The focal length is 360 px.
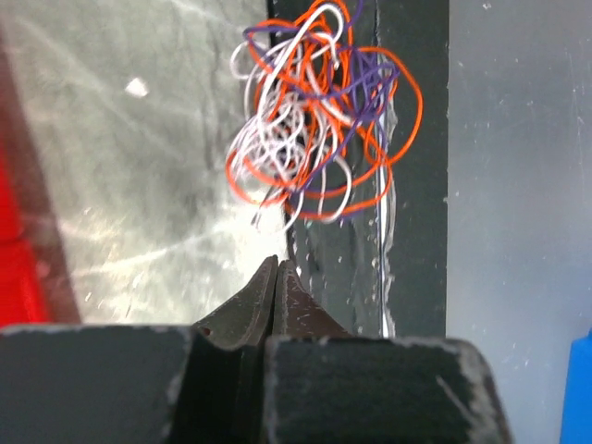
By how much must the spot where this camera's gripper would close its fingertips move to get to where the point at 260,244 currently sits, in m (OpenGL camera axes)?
(-0.015, 0.005, -0.074)

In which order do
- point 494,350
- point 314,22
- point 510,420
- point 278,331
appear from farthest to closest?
point 510,420 > point 494,350 > point 314,22 > point 278,331

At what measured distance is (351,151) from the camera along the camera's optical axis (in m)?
0.227

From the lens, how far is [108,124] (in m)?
0.184

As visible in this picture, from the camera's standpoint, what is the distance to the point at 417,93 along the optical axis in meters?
0.232

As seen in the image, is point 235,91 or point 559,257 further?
point 559,257

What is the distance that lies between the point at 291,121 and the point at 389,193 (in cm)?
8.4

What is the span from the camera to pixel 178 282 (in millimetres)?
212

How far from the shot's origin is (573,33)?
26.3 centimetres

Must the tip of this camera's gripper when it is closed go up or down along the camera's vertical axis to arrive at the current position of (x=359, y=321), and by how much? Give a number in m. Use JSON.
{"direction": "down", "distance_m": 0.051}

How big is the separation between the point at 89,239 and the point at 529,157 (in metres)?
0.307

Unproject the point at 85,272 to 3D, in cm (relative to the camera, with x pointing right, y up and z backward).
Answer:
(-11.3, -2.6, -19.4)

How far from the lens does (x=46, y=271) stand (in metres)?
0.188

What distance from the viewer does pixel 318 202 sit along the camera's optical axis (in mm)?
228

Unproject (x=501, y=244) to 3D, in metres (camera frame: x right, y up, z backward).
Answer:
(0.163, -0.016, -0.283)

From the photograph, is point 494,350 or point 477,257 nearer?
point 477,257

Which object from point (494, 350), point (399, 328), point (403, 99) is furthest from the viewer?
point (494, 350)

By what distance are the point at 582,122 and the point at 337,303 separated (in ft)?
0.800

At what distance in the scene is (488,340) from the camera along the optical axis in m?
0.301

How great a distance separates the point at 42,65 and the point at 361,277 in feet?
0.704

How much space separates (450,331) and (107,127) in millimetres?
276

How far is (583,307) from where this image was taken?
1.090ft

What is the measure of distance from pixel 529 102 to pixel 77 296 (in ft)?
1.068

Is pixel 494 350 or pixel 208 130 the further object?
pixel 494 350

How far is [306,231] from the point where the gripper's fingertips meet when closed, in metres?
0.083

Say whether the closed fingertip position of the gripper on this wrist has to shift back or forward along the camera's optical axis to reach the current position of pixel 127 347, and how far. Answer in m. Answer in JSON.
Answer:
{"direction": "back", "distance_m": 0.116}

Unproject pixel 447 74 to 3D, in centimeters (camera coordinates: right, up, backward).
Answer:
(10.0, 9.9, -23.6)
